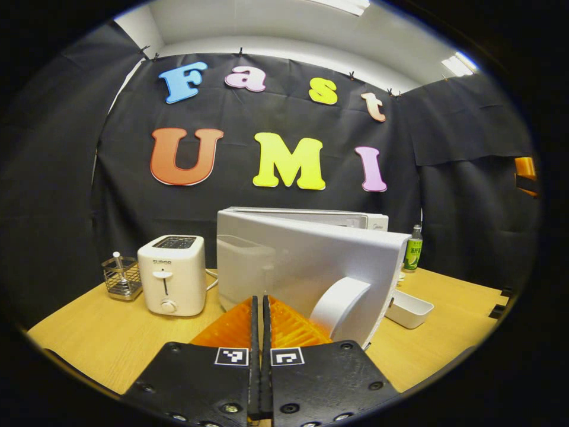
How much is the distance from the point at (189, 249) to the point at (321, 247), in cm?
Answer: 27.1 centimeters.
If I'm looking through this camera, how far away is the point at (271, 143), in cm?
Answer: 79.0 centimeters.
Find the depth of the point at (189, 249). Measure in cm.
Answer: 31.6 centimeters.
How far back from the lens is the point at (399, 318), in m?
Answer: 0.277 meters.
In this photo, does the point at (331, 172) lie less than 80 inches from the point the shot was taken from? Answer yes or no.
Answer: Yes.
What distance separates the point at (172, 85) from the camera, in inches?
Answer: 23.3 inches.
